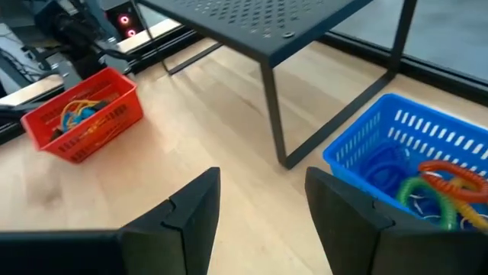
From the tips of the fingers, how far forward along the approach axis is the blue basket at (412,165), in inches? Roughly 5.1 in.
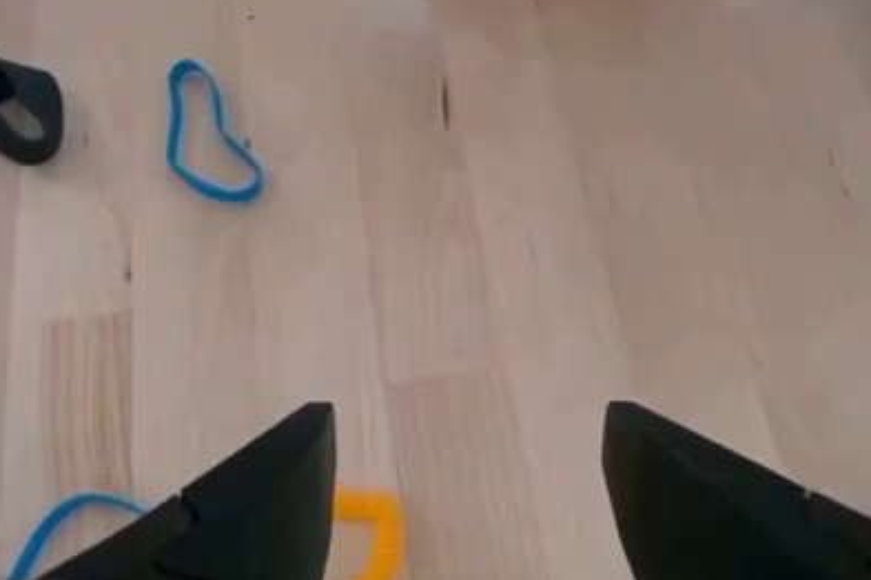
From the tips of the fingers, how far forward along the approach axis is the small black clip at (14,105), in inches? Roughly 8.3 in.
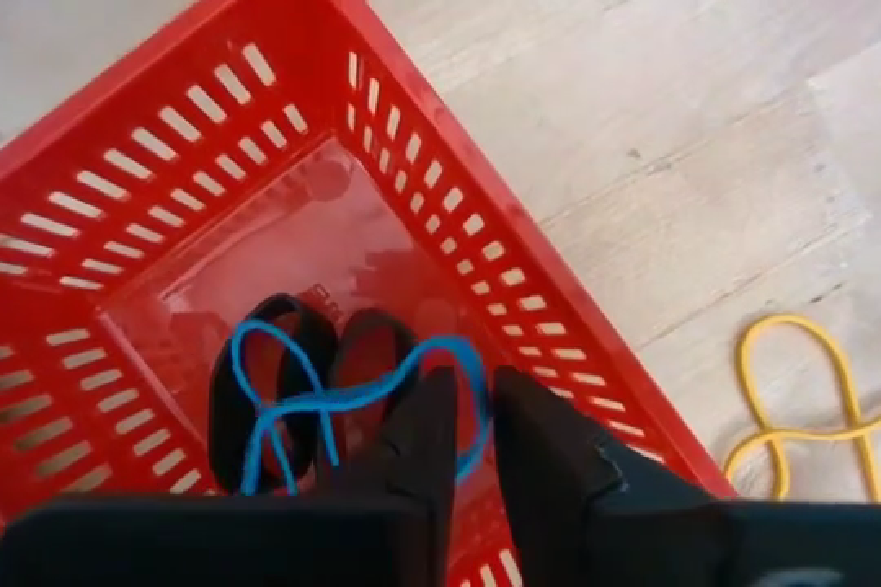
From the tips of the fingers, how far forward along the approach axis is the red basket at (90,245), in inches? Roughly 1.0 in.
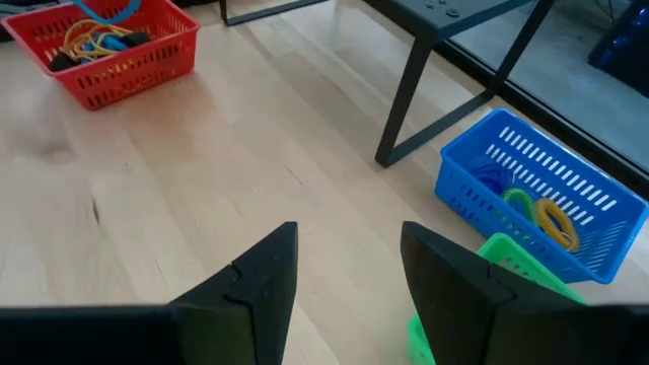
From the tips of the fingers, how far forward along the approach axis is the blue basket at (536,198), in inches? Roughly 8.5 in.
